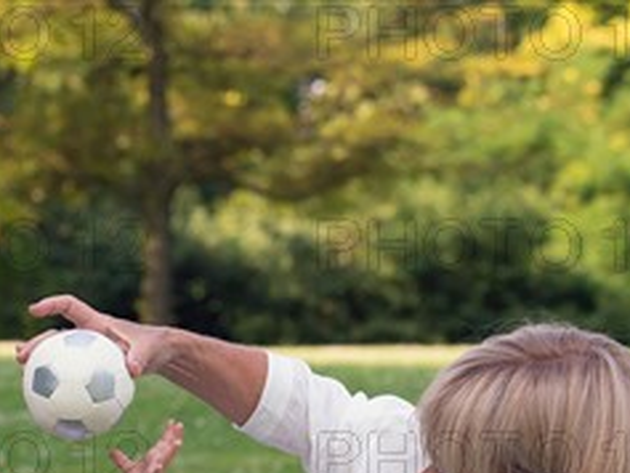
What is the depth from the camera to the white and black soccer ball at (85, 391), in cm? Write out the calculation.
Edges: (22, 384), (135, 384)
Actual size parallel to the image plane: about 27.3 cm
Size in the image = 135 - 22 = 113 px
Focal length: about 2080 px
Depth = focal length * actual size / size in the image = 2080 * 27.3 / 113 = 502.5 cm
